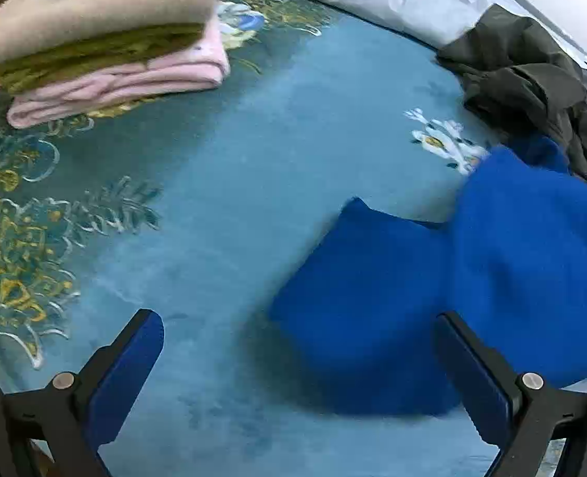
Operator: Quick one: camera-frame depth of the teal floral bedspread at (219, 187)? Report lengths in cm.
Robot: 29.6
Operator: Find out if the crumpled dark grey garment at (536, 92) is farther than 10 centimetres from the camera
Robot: yes
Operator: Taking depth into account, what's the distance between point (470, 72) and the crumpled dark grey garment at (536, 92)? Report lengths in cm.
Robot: 16.9
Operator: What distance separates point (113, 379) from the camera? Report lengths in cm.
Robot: 7.1
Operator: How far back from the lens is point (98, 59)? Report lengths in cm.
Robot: 28.3
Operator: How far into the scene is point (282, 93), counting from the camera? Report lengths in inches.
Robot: 14.5
